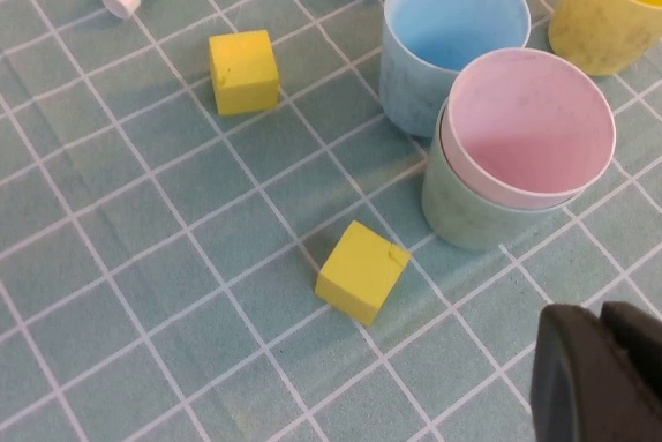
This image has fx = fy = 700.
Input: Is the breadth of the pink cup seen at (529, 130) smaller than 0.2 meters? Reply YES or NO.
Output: YES
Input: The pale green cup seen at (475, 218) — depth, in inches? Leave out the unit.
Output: 13
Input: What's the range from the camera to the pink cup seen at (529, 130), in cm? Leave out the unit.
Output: 37
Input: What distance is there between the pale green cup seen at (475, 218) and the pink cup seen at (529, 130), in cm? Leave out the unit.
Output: 6
